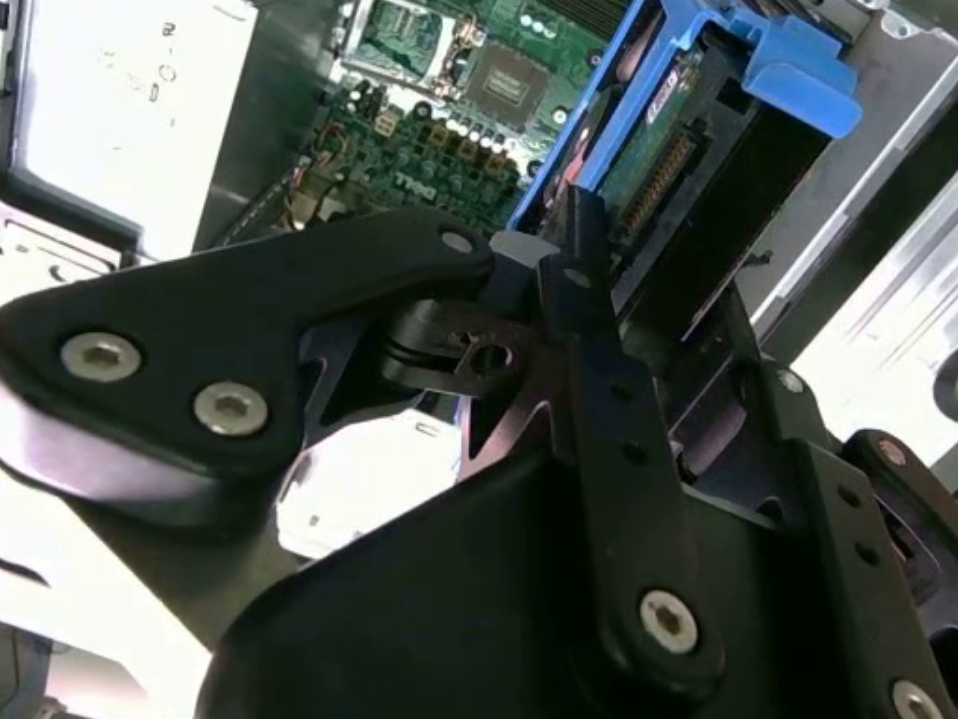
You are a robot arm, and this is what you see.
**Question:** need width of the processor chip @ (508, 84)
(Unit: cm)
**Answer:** 4.1

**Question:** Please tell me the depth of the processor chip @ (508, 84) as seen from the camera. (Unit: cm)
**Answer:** 42.1

